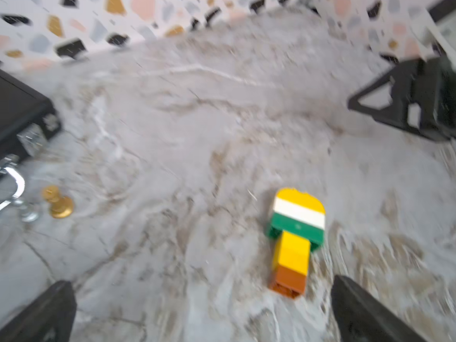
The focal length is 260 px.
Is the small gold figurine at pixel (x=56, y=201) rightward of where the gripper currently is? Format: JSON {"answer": false}
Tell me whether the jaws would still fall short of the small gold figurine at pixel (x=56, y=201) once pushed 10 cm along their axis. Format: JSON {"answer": true}
